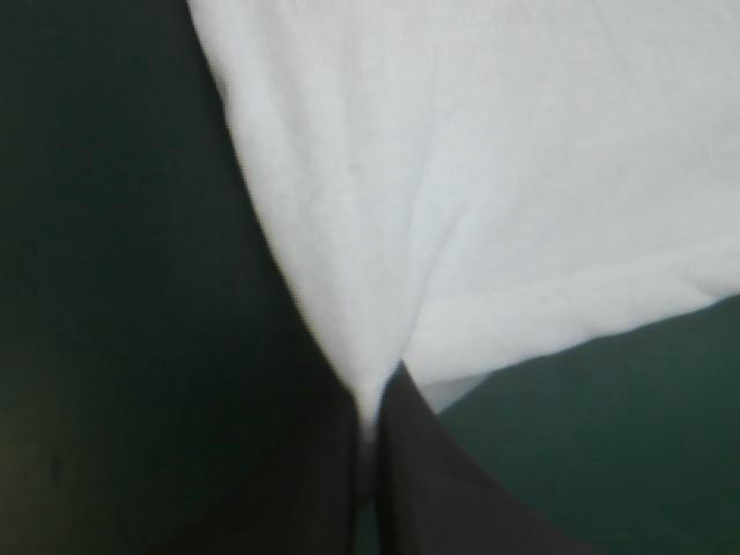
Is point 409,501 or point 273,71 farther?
point 273,71

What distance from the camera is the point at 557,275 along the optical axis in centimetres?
19.7

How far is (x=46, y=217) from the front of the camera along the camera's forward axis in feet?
0.584

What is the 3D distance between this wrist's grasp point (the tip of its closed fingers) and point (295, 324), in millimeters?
68

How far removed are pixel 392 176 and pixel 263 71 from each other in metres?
0.054

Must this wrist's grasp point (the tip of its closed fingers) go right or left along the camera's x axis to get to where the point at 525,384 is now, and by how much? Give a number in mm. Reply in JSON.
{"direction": "right", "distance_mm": 52}

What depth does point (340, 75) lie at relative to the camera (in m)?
0.189

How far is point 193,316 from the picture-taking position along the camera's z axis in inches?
7.07

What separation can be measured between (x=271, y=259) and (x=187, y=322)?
0.032 meters

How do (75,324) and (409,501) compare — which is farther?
(75,324)

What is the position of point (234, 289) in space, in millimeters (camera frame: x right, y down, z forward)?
(-42, 13, 182)

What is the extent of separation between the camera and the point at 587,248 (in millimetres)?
202

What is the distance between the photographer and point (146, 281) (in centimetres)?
17.9

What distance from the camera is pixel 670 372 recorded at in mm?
199

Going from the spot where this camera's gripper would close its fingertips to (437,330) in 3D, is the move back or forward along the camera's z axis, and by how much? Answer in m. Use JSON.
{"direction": "forward", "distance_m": 0.061}

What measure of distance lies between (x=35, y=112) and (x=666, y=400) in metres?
0.229

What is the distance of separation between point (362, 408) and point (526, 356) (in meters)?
0.103

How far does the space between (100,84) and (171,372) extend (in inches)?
3.78

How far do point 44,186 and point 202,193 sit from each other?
0.047m

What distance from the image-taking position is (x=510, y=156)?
0.202m

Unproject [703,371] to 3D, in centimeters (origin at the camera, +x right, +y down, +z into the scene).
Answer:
(11.8, 4.3, 20.1)

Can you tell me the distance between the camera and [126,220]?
0.181 metres

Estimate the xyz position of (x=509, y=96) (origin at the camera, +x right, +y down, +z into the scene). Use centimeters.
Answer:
(5.2, -5.5, 20.7)

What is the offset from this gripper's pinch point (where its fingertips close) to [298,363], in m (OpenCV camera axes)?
(-0.023, 0.005, 0.062)
